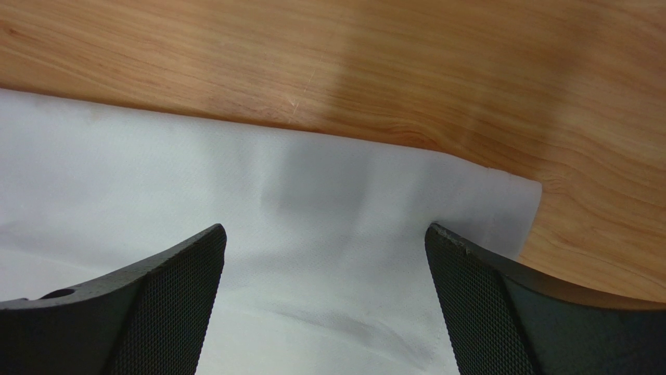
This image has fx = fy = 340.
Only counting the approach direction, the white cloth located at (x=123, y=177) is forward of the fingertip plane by 43 mm.
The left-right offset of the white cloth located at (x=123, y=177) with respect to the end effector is 117 mm to the left.
